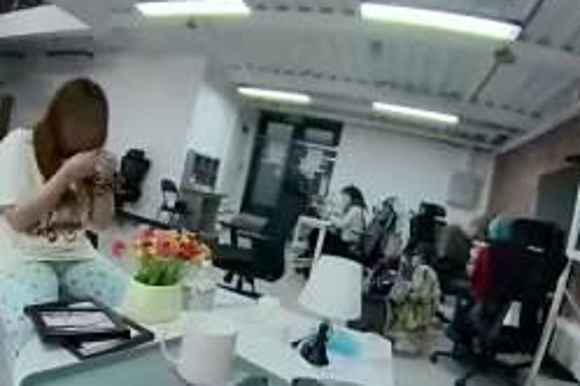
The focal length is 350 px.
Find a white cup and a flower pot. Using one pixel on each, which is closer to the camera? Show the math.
White cup: pixel (210, 338), depth ≈ 47.0 cm
Flower pot: pixel (147, 305), depth ≈ 65.3 cm
Compare the depths: 47.0 < 65.3
Answer: white cup
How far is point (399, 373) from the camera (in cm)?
211.9
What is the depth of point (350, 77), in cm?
499.2
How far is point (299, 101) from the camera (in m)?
5.277
